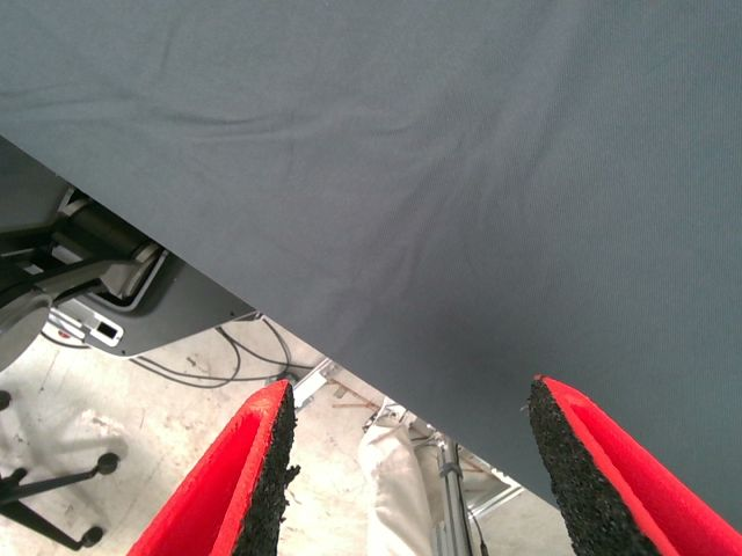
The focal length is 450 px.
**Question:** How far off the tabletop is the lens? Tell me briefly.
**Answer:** The camera is at 24.5 centimeters.

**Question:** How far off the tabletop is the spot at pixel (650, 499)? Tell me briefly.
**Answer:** Its height is 19.5 centimeters.

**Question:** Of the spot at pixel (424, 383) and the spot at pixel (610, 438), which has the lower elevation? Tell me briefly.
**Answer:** The spot at pixel (424, 383) is lower.

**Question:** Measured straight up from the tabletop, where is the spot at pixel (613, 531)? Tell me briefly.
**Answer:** It's 19.8 centimeters up.

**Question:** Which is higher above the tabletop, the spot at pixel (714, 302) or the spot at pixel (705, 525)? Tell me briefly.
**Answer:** The spot at pixel (705, 525) is higher.

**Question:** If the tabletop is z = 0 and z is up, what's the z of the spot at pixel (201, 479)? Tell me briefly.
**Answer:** Its height is 19.5 centimeters.

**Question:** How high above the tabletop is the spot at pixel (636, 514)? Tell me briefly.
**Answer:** It's 20.1 centimeters up.

